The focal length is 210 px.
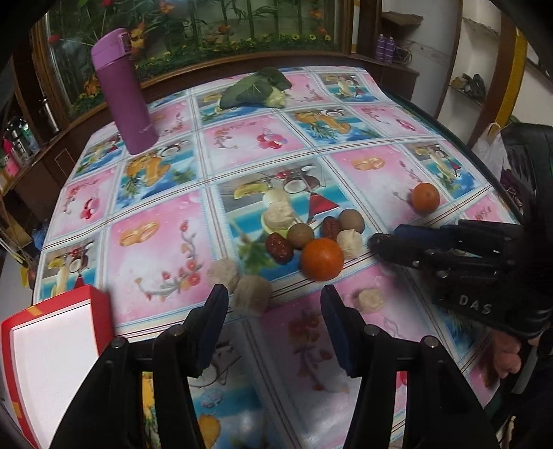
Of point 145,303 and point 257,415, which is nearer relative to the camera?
point 257,415

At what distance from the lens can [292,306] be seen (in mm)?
155

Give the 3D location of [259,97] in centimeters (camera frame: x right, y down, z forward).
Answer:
(-2.7, -24.5, 32.6)

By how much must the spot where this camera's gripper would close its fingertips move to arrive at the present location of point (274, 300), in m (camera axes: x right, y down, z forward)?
(0.000, 0.017, 0.027)

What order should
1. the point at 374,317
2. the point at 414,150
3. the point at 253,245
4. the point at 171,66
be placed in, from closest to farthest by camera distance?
the point at 374,317 < the point at 253,245 < the point at 414,150 < the point at 171,66

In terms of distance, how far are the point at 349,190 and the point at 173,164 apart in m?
0.230

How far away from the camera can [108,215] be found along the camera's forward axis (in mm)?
216

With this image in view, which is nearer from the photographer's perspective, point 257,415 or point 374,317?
point 257,415

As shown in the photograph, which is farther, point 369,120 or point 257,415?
point 369,120

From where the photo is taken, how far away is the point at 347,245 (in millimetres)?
162

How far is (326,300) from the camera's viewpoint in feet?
0.348

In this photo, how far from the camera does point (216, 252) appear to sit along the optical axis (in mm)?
183

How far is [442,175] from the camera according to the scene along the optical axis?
241 millimetres

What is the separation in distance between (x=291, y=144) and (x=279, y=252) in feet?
0.560

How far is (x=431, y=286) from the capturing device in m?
0.154

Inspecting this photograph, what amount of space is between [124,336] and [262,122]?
0.343 metres

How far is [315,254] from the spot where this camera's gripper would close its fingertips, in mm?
40

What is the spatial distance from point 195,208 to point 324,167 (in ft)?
0.507

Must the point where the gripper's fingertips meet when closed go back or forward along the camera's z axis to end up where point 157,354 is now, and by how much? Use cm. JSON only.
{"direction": "back", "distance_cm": 7.2}

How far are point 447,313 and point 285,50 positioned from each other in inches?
53.16

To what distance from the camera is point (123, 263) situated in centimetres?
17.8

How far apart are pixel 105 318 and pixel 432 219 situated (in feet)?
1.141

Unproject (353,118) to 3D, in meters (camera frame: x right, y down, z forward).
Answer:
(0.142, -0.205, 0.323)

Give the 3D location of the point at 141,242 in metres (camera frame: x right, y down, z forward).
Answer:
(-0.137, 0.010, 0.191)

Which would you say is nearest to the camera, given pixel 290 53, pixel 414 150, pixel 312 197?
pixel 312 197

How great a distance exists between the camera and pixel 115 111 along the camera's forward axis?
218 millimetres

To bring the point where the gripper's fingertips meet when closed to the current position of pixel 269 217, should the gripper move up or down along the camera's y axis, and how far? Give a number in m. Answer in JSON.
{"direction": "up", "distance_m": 0.049}
